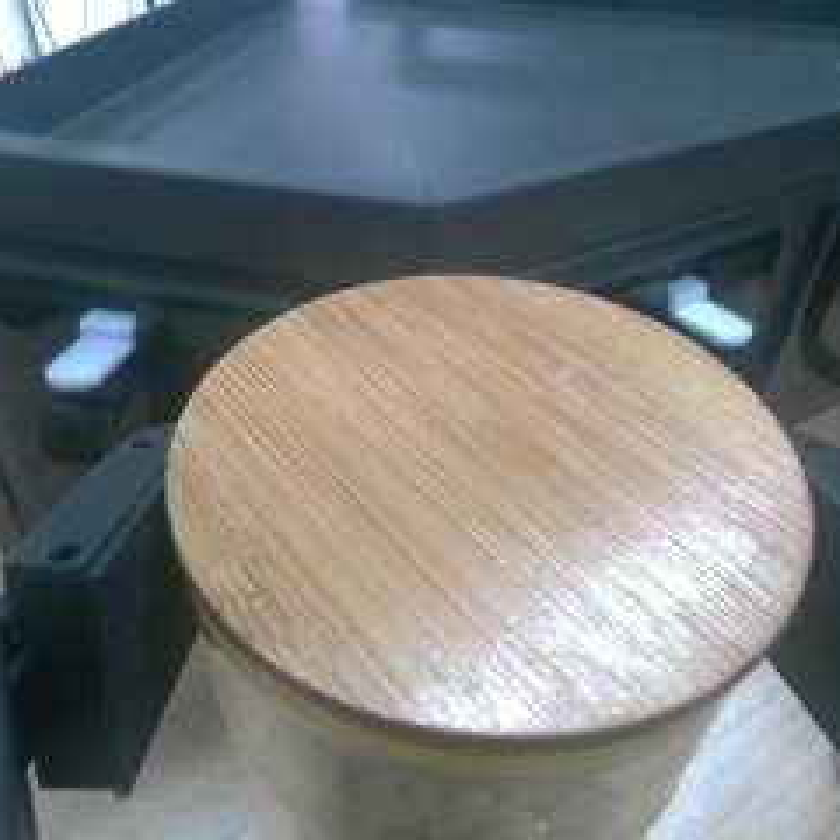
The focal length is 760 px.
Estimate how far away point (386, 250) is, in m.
0.135
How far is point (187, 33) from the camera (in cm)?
25.9
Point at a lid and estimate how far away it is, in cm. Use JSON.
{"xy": [484, 502], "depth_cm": 7.1}
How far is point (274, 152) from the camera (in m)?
0.200
